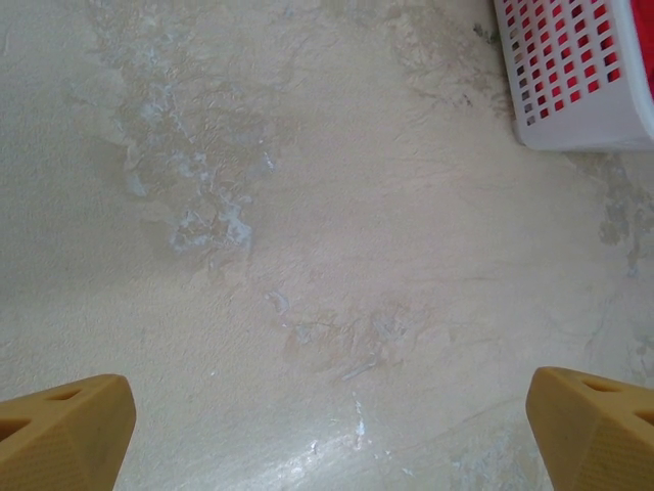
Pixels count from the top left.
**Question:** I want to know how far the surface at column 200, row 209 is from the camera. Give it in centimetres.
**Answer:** 20.2 cm

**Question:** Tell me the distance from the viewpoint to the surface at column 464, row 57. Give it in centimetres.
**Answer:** 31.9 cm

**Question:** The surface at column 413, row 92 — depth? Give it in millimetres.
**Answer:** 286 mm

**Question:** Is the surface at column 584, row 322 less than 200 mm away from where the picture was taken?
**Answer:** no

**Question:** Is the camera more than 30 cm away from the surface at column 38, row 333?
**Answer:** no

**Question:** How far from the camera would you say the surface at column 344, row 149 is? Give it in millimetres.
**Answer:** 250 mm

